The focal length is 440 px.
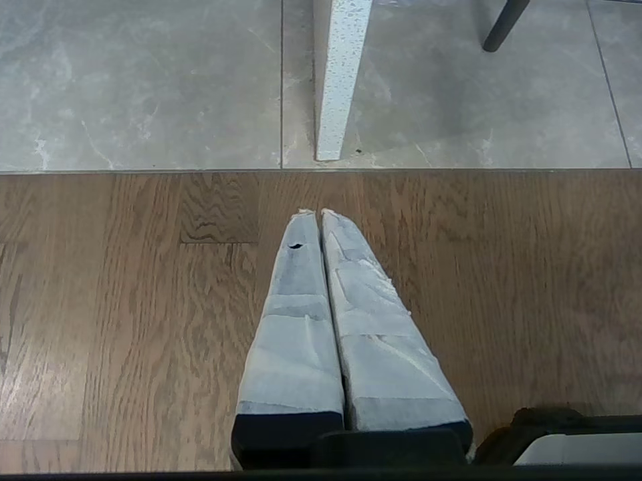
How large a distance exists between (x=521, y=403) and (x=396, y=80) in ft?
1.96

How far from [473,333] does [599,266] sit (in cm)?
24.6

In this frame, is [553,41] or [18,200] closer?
[18,200]

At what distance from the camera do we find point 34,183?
728 millimetres

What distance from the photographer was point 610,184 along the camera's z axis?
0.81 metres

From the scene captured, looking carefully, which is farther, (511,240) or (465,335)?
(511,240)

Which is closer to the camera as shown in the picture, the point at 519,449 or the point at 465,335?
the point at 519,449

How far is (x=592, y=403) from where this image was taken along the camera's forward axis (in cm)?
68.9

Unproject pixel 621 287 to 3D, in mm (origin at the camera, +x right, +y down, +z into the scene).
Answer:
(483, 77, 750)

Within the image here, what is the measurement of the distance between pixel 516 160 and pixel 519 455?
0.54m

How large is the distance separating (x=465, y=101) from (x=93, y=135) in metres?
0.69

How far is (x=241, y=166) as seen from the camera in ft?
2.53

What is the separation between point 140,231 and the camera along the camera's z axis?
715 mm

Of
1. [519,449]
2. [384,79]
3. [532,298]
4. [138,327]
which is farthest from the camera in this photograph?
[384,79]

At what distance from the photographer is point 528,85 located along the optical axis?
0.87 metres

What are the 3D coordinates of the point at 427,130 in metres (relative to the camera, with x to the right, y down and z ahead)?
(0.191, -0.200, 0.820)

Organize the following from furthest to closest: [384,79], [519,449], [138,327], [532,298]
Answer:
1. [384,79]
2. [532,298]
3. [138,327]
4. [519,449]

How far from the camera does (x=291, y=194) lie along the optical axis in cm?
76.0

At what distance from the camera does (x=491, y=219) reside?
2.532 feet

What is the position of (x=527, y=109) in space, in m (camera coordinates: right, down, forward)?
(0.379, -0.243, 0.849)

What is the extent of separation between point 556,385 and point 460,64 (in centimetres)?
59.6

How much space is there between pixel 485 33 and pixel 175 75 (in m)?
0.61

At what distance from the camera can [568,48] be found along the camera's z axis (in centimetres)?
90.2
